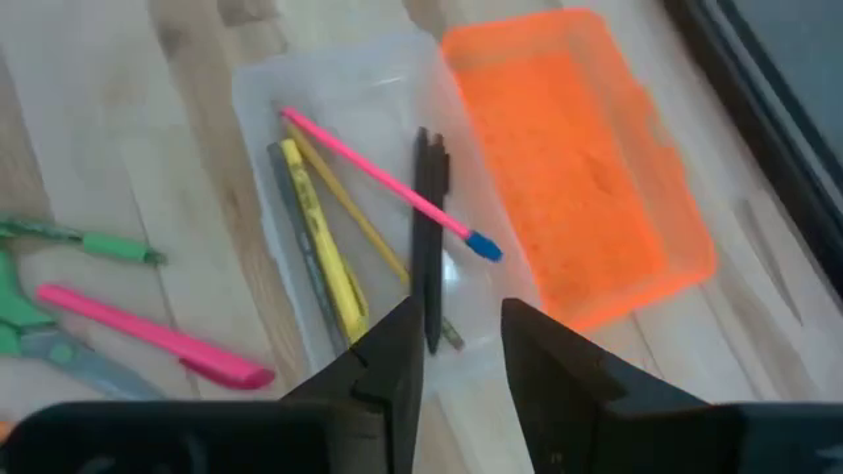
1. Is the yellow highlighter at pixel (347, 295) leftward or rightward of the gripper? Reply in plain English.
For alignment with the yellow highlighter at pixel (347, 295), the direction of travel is left.
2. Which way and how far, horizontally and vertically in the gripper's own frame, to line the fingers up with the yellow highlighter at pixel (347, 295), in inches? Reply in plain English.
To line the gripper up with the yellow highlighter at pixel (347, 295) in its own frame, it should move 2.2 in left and 2.5 in down.
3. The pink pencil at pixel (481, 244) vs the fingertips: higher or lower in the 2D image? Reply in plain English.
The pink pencil at pixel (481, 244) is higher in the 2D image.
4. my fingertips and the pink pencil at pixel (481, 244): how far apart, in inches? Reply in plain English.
Straight-line range from the fingertips to the pink pencil at pixel (481, 244): 6.0 in.
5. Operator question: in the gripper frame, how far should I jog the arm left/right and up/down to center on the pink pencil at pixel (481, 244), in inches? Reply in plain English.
The sideways and vertical offset from the gripper's axis to the pink pencil at pixel (481, 244) is 1.0 in right and 1.4 in down.
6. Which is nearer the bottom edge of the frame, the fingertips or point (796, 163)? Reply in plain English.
The fingertips are closer to the bottom edge than point (796, 163).
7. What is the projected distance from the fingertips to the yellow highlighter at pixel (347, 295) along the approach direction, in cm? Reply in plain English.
The axial distance from the jaws to the yellow highlighter at pixel (347, 295) is 13.0 cm.
